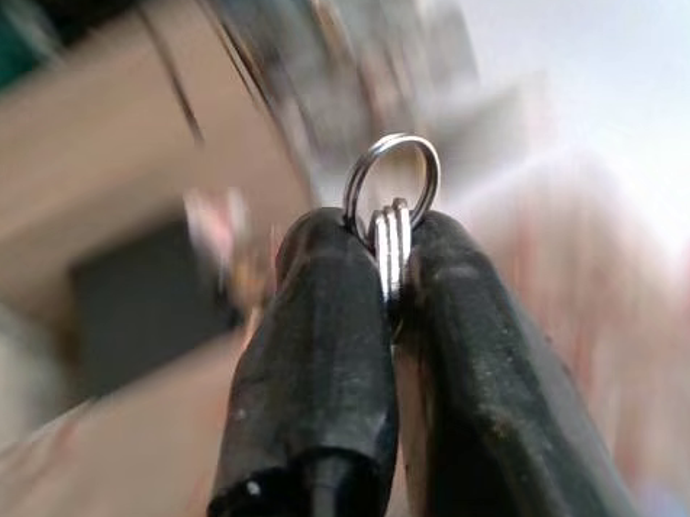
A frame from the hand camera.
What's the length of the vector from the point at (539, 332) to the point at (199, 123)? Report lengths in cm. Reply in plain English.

The distance of the point at (539, 332) from the point at (199, 123) is about 100.8 centimetres.

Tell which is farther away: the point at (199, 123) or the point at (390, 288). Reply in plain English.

As for the point at (199, 123) and the point at (390, 288), the farther away is the point at (199, 123).

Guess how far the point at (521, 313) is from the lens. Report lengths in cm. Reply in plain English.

The point at (521, 313) has a depth from the camera of 6.8 centimetres.

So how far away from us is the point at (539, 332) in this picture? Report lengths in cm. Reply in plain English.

The z-distance from the camera to the point at (539, 332) is 6.9 centimetres.

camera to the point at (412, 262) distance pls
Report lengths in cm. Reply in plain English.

Along the camera's viewing axis, the point at (412, 262) is 7.9 centimetres out.

